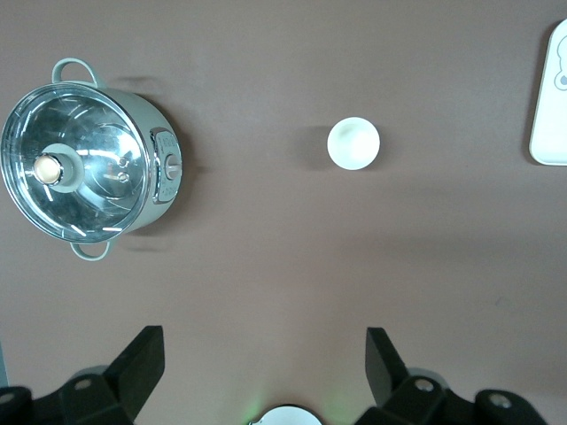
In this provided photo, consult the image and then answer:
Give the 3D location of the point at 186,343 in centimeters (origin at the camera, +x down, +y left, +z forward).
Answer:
(26.5, 20.8, 71.4)

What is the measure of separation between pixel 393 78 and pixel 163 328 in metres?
0.650

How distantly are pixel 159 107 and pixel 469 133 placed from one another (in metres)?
0.540

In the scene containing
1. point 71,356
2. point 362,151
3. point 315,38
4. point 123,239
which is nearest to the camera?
point 362,151

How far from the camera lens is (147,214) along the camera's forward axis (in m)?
0.551

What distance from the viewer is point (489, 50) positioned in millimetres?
539

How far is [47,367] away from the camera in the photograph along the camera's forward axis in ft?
2.516

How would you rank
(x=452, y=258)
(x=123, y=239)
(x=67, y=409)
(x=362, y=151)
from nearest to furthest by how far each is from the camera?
(x=67, y=409)
(x=362, y=151)
(x=452, y=258)
(x=123, y=239)

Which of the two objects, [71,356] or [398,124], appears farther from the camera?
[71,356]

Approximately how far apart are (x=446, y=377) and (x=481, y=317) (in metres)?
0.141

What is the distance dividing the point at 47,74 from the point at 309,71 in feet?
1.578

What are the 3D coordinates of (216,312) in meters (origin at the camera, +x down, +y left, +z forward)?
(0.195, 0.140, 0.692)

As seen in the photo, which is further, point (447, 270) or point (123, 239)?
point (123, 239)

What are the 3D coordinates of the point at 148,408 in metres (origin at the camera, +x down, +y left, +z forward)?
(0.431, 0.309, 0.762)

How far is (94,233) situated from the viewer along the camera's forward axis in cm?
55.8

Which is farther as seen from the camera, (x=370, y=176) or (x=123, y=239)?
(x=123, y=239)

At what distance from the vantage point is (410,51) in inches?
21.72

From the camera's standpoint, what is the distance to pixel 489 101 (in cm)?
55.4

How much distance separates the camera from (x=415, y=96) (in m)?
0.566

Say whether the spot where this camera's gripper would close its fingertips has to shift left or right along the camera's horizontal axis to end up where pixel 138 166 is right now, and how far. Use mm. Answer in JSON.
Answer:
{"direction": "left", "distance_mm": 232}

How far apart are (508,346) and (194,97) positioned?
2.422 ft

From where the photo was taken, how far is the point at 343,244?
632mm

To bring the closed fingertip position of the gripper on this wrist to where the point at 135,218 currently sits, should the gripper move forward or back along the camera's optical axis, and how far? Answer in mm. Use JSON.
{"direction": "forward", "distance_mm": 360}

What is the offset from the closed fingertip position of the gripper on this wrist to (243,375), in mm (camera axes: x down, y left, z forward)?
(272, 80, 551)

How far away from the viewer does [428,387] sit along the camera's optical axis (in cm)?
10.3

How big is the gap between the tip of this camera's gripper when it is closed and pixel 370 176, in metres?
0.483

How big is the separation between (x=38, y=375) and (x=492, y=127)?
1.059 meters
